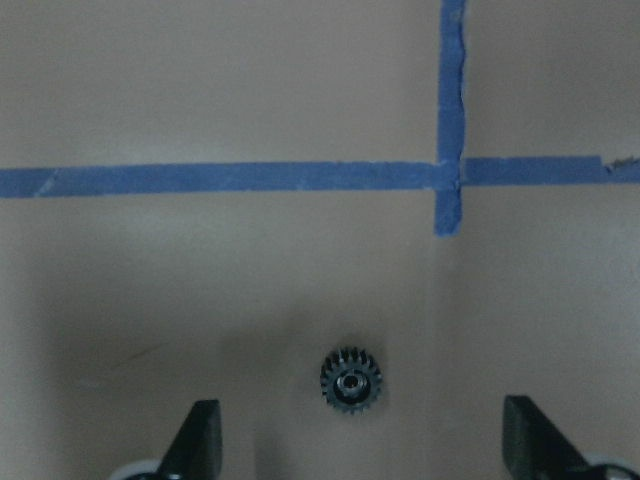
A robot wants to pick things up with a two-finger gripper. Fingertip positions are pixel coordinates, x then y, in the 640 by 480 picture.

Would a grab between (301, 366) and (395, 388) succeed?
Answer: No

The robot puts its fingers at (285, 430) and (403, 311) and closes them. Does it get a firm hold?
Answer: Yes

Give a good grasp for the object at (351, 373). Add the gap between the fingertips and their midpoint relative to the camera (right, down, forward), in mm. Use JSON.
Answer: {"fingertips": [[291, 390], [408, 363]], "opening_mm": 45, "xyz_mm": [10, 50, 171]}

